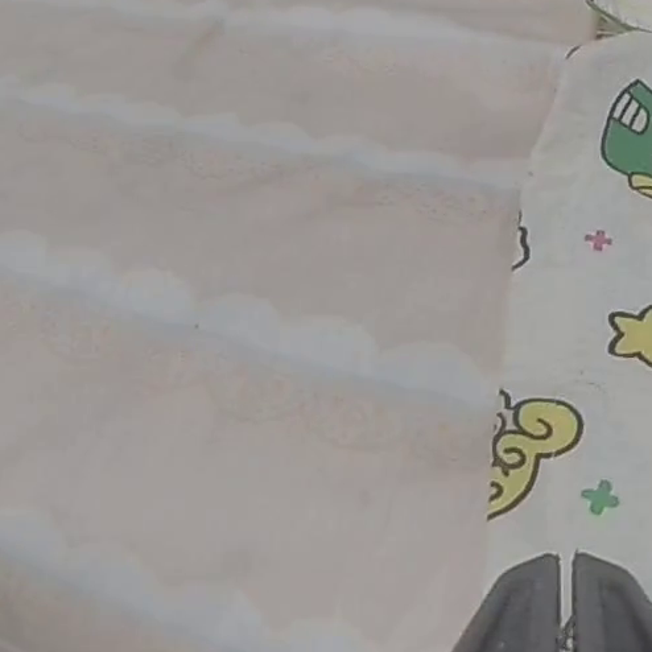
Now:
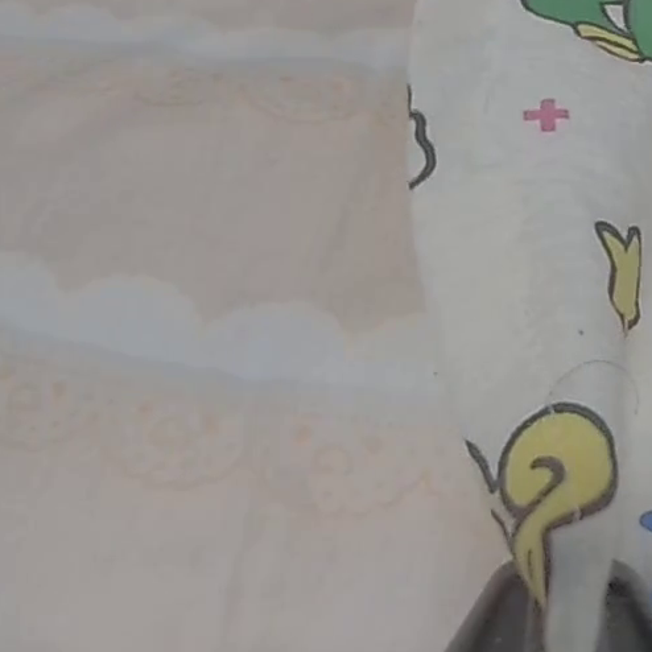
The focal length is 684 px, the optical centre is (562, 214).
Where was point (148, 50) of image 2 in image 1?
[336, 162]
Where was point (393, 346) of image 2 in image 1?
[506, 374]
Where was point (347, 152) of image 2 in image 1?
[479, 246]
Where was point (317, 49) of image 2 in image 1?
[458, 170]
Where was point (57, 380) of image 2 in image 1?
[279, 380]
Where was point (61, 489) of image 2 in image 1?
[278, 448]
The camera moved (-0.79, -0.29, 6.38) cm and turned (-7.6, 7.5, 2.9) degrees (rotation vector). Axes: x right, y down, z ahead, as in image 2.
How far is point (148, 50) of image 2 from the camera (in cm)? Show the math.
Same point in image 1: (336, 162)
Lens distortion: too large to triangulate
Estimated depth ≈ 15.0 cm
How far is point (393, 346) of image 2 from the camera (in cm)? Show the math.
Same point in image 1: (506, 374)
Lens distortion: small
With the camera's turn undone = (506, 374) rotated by (7.6, -7.5, -2.9) degrees = (422, 287)
Shift in y = 287 − 346 = -59 px
Pixels from centre = 287 − 214 = 73 px
Depth = (focal length × move down − pixels from centre × move ahead) / shift = (684 × (-0.29) − 73 × 6.38) / (-59) = (-198.36 − 465.74) / (-59) = -664.1 / (-59) = 11.3 cm
